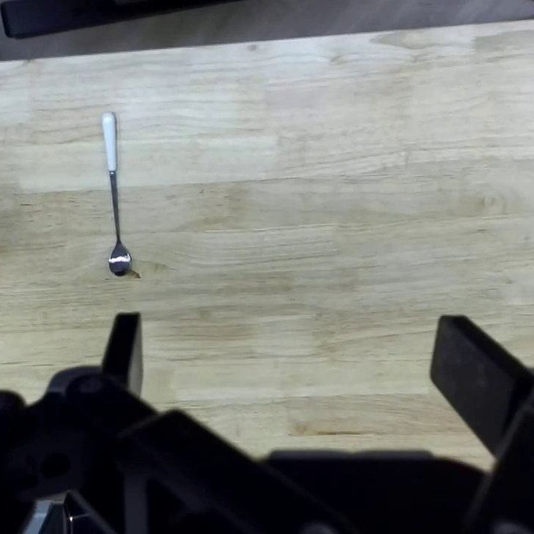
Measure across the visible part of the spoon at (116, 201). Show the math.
Actual span: about 17.6 cm
Endpoints: (113, 113), (120, 276)
Apparent span = sqrt((120 - 113)^2 + (276 - 113)^2) = 163 px
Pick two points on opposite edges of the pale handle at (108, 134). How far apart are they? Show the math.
Actual span: about 6.0 cm
Endpoints: (108, 113), (110, 170)
Apparent span = sqrt((110 - 108)^2 + (170 - 113)^2) = 57 px
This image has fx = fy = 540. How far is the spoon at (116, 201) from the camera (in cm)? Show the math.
Distance from the camera = focal length * actual span / apparent span = 540 * 17.6 / 163 = 58.3 cm
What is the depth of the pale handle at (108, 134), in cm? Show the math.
Distance from the camera = focal length * actual span / apparent span = 540 * 6.0 / 57 = 56.8 cm
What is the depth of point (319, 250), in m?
0.598
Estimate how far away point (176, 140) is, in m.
0.578
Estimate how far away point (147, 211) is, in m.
0.598
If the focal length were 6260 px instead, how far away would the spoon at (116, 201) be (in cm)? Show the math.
Distance from the camera = focal length * actual span / apparent span = 6260 * 17.6 / 163 = 675.9 cm
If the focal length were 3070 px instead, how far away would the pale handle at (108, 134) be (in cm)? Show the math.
Distance from the camera = focal length * actual span / apparent span = 3070 * 6.0 / 57 = 323.2 cm
